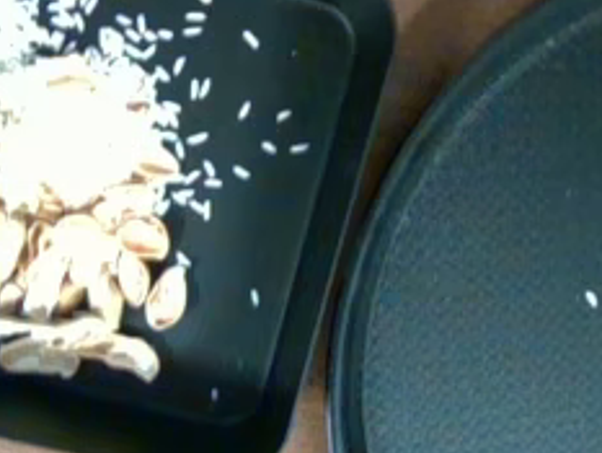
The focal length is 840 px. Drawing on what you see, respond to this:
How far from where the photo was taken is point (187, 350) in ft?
1.080

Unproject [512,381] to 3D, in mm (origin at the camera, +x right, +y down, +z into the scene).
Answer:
(87, 64, 335)

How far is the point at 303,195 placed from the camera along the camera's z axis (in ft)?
1.070

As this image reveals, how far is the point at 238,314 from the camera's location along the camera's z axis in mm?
329

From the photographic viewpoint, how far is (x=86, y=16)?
317mm

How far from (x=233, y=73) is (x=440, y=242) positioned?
0.102 meters

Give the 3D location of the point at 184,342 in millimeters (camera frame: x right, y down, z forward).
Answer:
(-44, 45, 329)

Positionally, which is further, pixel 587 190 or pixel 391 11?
pixel 587 190

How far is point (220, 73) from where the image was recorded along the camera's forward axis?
0.321 meters

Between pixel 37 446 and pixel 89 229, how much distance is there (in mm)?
80

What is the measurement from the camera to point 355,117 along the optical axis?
318mm

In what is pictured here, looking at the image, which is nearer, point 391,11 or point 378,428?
point 391,11

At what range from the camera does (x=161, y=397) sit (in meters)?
0.330

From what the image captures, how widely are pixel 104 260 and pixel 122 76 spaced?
0.067 metres

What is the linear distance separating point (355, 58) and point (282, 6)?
0.107 feet

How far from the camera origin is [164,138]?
321 millimetres

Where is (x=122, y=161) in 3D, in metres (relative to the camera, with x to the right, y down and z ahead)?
(-0.064, -0.023, 0.316)

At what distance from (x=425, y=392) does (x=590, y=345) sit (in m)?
0.072

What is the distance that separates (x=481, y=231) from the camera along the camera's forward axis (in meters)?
0.328

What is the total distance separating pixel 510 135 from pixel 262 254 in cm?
10.7
